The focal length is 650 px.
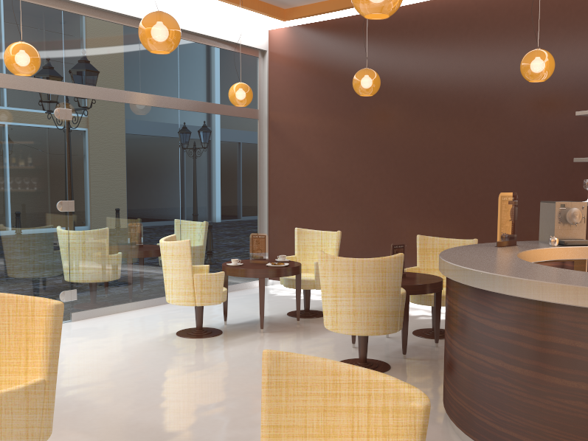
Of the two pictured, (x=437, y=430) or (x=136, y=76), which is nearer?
(x=437, y=430)

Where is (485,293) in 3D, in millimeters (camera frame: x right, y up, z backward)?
(1072, -412, -3623)

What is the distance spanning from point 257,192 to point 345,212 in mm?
1516

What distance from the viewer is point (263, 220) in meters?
9.91

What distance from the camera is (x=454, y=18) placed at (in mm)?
7775

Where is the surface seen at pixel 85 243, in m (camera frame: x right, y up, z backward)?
(-2.36, -0.27, -7.52)

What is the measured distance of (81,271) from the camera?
7.48 m

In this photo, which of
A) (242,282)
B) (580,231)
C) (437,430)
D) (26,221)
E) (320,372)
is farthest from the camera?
(242,282)

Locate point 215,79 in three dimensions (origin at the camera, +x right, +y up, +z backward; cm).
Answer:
(-106, 192, -903)

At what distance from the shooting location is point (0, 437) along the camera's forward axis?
2.86 m

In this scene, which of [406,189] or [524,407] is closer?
[524,407]

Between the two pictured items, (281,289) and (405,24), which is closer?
(405,24)

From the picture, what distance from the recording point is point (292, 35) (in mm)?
9456

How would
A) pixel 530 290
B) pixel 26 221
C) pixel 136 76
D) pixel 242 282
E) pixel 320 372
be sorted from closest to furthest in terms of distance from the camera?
pixel 320 372
pixel 530 290
pixel 26 221
pixel 136 76
pixel 242 282

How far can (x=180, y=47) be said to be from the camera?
335 inches

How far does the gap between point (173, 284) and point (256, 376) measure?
1637 mm

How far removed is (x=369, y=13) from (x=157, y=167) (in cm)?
517

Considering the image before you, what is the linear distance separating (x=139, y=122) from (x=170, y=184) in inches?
35.4

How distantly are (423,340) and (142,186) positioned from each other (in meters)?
3.89

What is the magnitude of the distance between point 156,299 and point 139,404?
3759 mm

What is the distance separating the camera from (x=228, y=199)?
9.32 meters

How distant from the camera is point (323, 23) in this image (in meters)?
9.11

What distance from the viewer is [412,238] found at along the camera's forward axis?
27.2 ft
